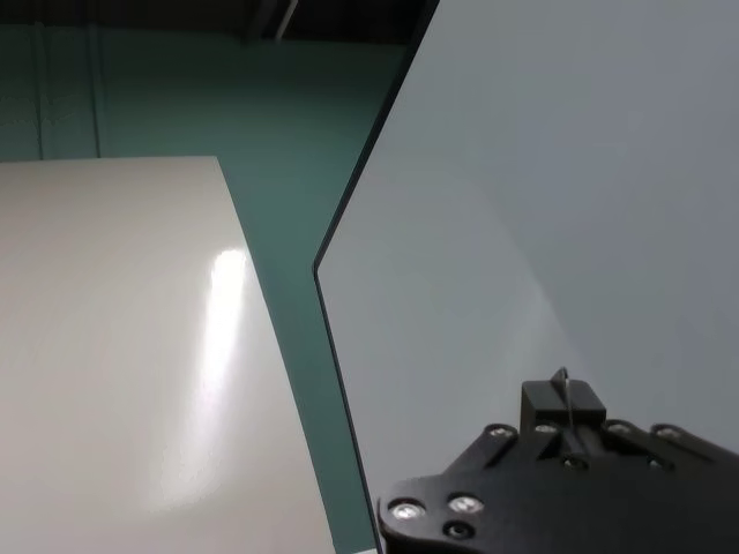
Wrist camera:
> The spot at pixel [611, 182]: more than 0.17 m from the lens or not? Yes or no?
Yes.
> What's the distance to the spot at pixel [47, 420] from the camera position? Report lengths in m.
1.31 m.
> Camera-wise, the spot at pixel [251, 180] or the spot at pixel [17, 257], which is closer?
The spot at pixel [17, 257].
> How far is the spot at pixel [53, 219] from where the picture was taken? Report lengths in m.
1.70 m.
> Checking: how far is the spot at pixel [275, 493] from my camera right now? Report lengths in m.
1.35 m.
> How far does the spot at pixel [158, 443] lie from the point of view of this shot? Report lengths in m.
1.35 m.
